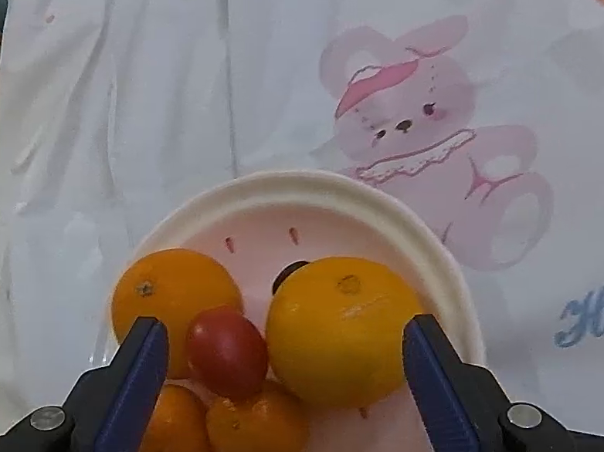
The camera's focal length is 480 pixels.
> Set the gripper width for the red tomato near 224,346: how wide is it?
4 centimetres
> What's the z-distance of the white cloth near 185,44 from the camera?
33 centimetres
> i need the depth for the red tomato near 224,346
18 centimetres
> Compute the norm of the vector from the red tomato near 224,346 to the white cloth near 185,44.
24 centimetres
